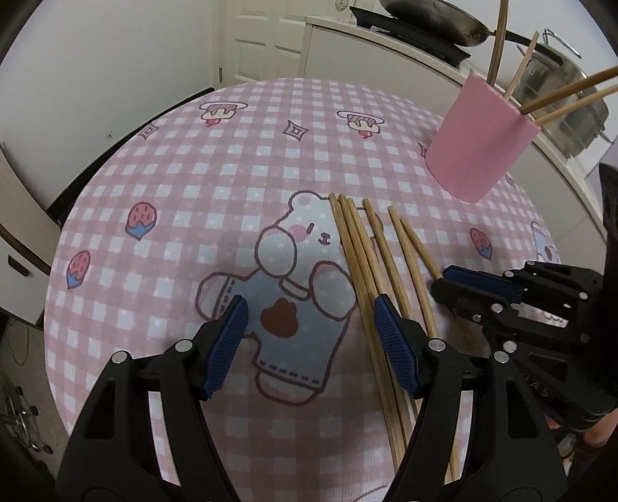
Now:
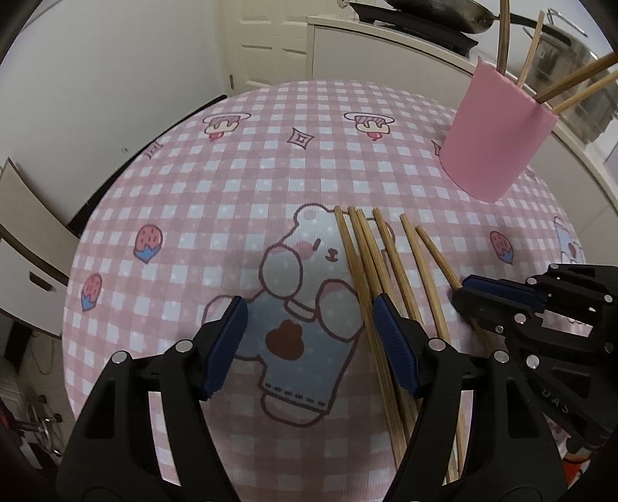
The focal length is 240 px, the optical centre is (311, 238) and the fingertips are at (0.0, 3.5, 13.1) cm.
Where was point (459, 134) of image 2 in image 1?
[446, 138]
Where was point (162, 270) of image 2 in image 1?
[155, 247]
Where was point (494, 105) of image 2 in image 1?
[480, 114]
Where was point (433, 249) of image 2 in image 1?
[416, 241]
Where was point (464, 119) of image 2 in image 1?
[451, 125]
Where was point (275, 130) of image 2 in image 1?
[272, 121]
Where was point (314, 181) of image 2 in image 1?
[309, 170]
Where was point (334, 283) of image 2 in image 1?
[326, 265]
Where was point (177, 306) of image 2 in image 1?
[170, 283]
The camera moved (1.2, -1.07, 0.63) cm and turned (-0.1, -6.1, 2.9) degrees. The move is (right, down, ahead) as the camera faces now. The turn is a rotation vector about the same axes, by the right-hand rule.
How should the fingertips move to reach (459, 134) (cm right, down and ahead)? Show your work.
Match in image 1: (446, 138)
Lens distortion: too large to triangulate
Depth by eye ≈ 15.9 cm
Right of the camera ≈ 12.5 cm
Down from the camera ≈ -8.8 cm
From the fingertips = (right, down, depth) - fingertips = (12.5, -8.8, 15.9) - (0.0, 3.5, 13.1) = (12.5, -12.3, 2.8) cm
Between the fingers? no
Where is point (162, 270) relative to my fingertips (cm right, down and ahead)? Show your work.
Match in image 1: (155, 247)
Lens distortion: large, but it has little effect on this depth
With the camera's turn undone = (155, 247) rotated by (0.1, 6.1, -2.9) degrees = (190, 253)
Parallax in x = 190 - 162 = 28 px
Pixels from centre = 190 - 311 = -121 px
Depth = (focal length · move right - pixels from centre · move ahead) / parallax = (240 · 1.2 - (-121) · 0.63) / 28 = (288 - (-76.23)) / 28 = 364.23 / 28 = 13.0 cm
Right of the camera ≈ -9.5 cm
Down from the camera ≈ 2.1 cm
From the fingertips = (right, down, depth) - fingertips = (-9.5, 2.1, 13.0) - (0.0, 3.5, 13.1) = (-9.5, -1.4, -0.1) cm
Between the fingers? no
